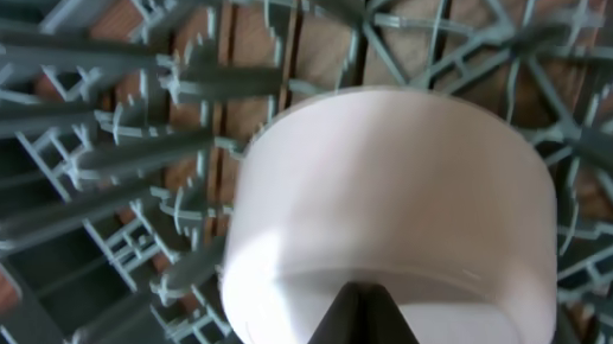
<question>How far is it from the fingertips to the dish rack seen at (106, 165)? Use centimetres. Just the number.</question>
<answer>11.0</answer>
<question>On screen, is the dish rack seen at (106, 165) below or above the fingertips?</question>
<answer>above</answer>
